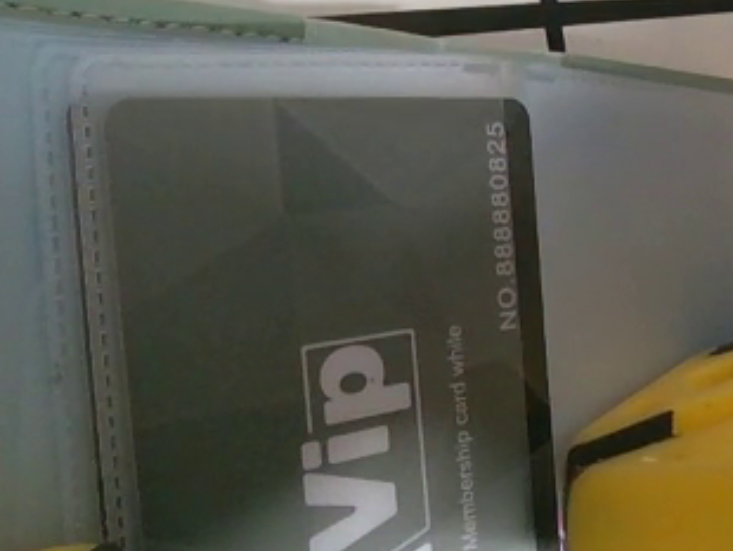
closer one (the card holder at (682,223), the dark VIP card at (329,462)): the dark VIP card
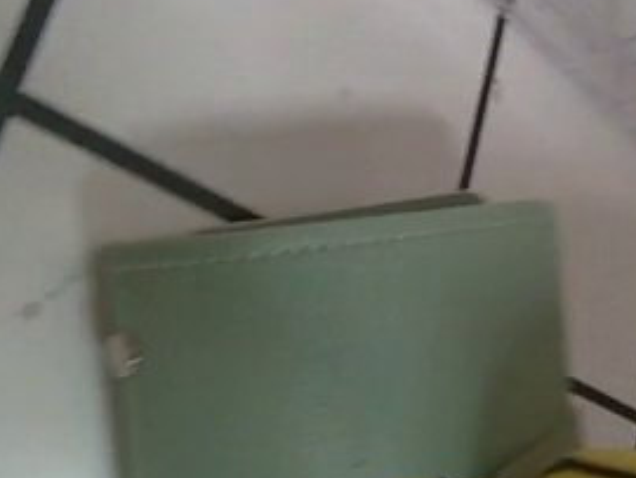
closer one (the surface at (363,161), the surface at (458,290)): the surface at (458,290)
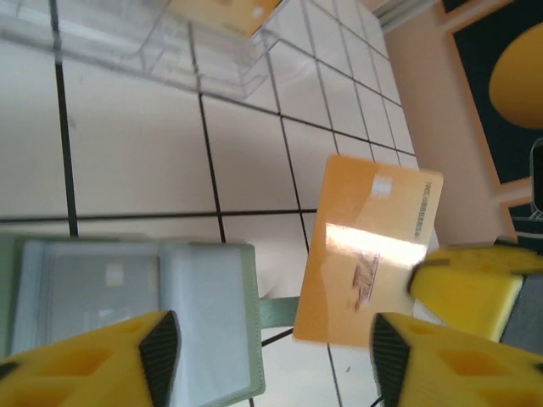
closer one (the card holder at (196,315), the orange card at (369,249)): the orange card
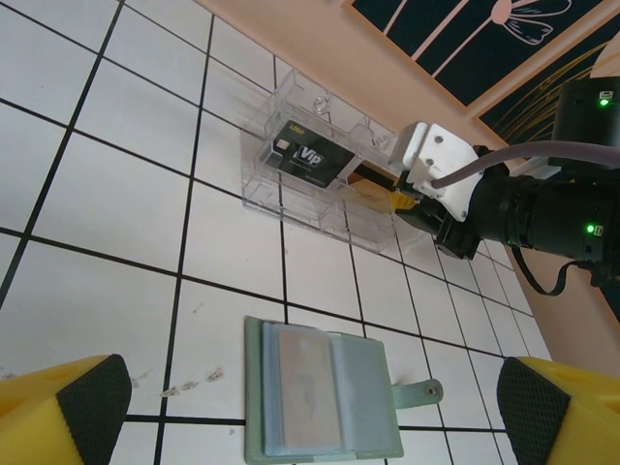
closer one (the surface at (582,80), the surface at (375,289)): the surface at (582,80)
